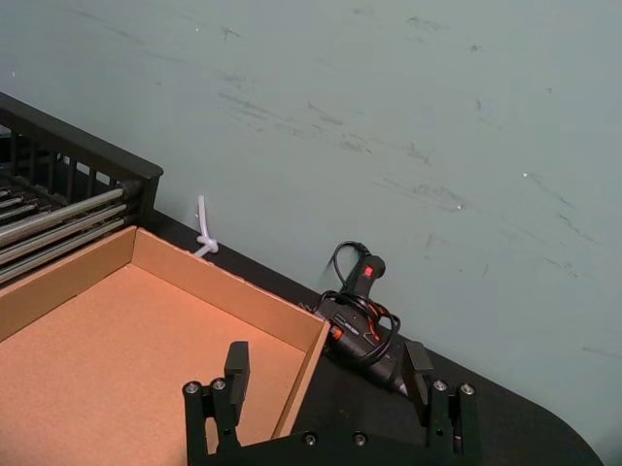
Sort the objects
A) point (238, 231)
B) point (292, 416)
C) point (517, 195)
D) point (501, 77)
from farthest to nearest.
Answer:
point (238, 231), point (517, 195), point (501, 77), point (292, 416)

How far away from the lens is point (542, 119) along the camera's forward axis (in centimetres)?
32.2

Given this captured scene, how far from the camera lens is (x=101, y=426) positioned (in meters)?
0.228

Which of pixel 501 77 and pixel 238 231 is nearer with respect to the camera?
pixel 501 77

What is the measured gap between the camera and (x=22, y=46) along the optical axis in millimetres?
459

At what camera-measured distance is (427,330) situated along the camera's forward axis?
0.420 m

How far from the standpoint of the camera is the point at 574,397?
0.396 metres

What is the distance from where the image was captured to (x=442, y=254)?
38.7cm

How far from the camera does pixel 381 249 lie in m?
0.405

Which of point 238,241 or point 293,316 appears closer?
point 293,316

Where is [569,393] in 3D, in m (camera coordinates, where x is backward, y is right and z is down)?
(-0.396, 0.267, 0.163)

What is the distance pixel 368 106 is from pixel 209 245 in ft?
0.729

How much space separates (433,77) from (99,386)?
0.355 metres

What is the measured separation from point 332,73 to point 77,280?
0.935 feet

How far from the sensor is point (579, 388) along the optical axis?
15.40 inches

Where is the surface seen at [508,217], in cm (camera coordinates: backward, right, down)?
(-35.7, 18.3, -1.9)

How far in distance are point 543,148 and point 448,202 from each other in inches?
3.58

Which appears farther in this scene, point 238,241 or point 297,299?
point 238,241

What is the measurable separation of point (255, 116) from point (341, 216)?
0.137 m

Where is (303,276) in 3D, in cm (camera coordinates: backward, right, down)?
(-44.4, -1.1, 4.3)

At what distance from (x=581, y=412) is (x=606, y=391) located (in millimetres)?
35

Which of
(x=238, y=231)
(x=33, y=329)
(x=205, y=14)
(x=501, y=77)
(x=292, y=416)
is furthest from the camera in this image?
(x=238, y=231)

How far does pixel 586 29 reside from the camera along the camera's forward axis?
0.294 m
